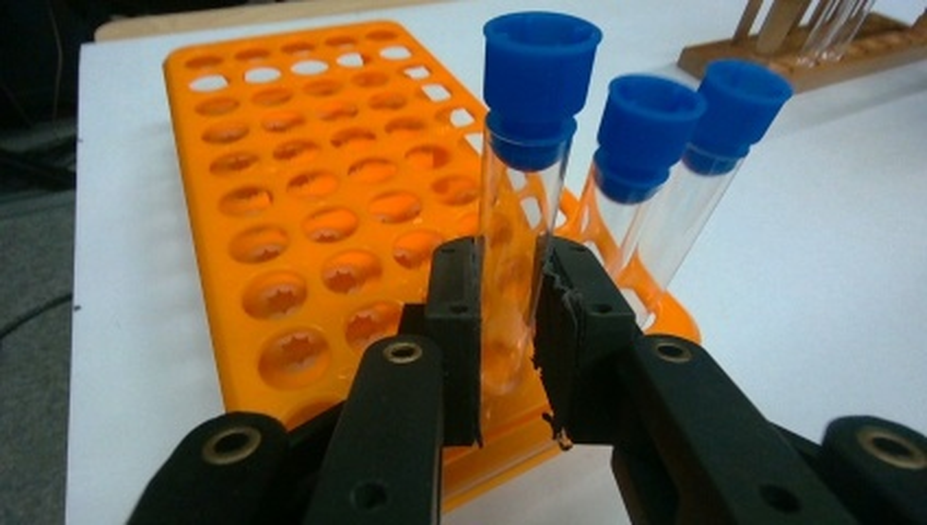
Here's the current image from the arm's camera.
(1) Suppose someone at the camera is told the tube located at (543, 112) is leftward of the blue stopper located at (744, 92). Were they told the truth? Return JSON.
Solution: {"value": "yes"}
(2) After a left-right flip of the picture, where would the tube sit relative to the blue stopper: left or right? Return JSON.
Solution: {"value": "right"}
